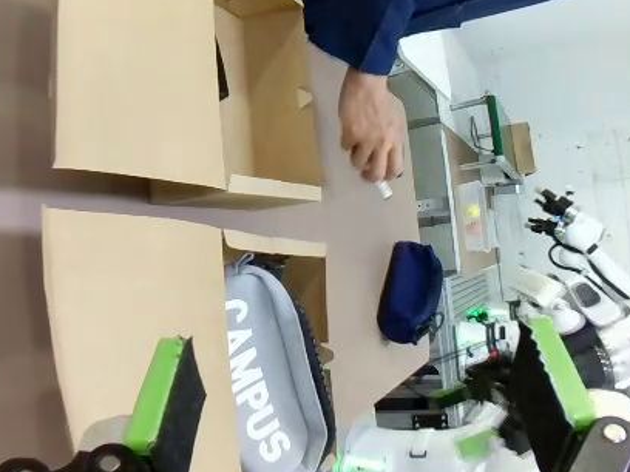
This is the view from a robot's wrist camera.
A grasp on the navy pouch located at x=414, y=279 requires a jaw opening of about 10.6 centimeters.
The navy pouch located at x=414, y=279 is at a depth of 102.5 centimeters.
